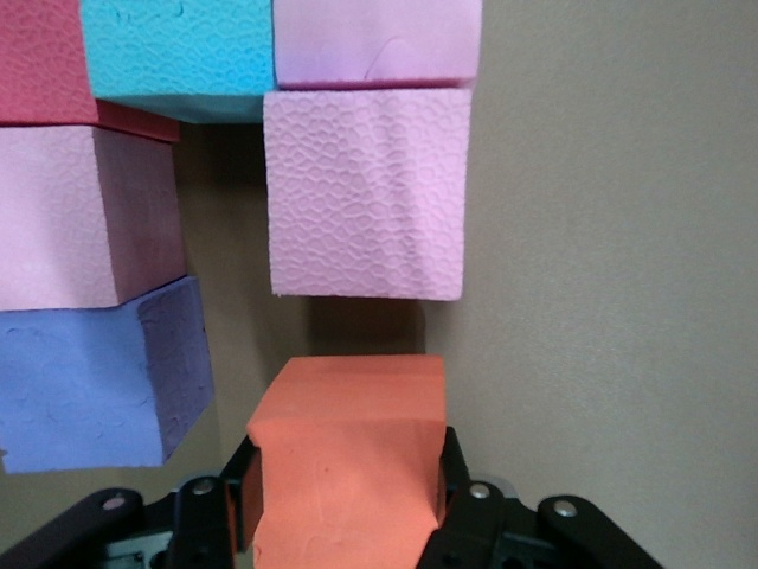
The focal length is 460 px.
check: width of the pink block located at (x=367, y=165) < 2 centimetres? Write 1 for yes and 0 for no.
0
Which is nearer to the camera, would you say: the orange block located at (x=348, y=429) or the blue block located at (x=107, y=385)?
The orange block.
